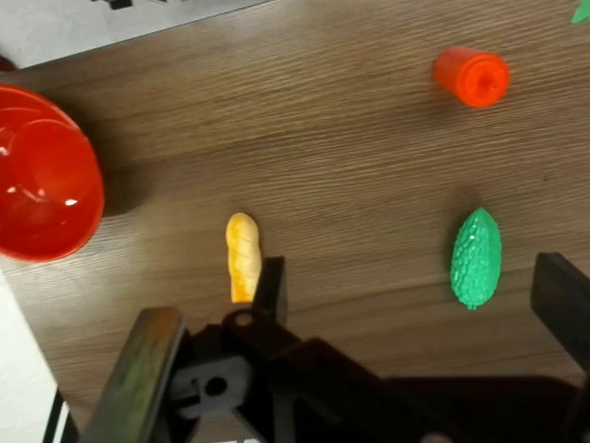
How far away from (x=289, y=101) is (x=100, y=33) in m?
0.90

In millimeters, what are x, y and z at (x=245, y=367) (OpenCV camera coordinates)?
(-11, 33, 105)

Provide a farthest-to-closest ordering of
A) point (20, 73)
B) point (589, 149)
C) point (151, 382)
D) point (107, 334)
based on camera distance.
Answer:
1. point (107, 334)
2. point (20, 73)
3. point (589, 149)
4. point (151, 382)

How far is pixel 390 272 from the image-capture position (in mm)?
450

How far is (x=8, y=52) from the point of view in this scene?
1161 millimetres

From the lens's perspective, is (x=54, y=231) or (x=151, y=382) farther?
(x=54, y=231)

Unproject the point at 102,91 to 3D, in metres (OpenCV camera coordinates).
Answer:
(-0.175, -0.119, 0.433)

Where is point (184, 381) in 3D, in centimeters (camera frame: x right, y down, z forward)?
(-2.4, 3.5, 10.2)

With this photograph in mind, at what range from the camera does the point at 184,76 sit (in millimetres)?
416

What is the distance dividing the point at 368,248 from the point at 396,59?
17.6 centimetres

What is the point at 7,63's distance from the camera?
1.16 m

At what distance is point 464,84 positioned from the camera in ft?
0.97

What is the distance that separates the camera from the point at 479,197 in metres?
0.41

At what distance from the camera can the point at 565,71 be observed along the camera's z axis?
36.3 cm

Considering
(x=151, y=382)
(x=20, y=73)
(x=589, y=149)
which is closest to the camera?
(x=151, y=382)

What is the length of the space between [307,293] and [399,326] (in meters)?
0.10

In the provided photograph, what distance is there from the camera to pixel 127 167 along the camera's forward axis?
17.94 inches

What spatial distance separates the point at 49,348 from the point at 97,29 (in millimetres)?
835

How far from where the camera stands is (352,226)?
439mm

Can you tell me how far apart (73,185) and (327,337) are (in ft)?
0.97

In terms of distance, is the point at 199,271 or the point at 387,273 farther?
the point at 199,271

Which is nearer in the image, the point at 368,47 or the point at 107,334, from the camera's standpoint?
the point at 368,47

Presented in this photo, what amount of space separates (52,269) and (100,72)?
22.1 centimetres
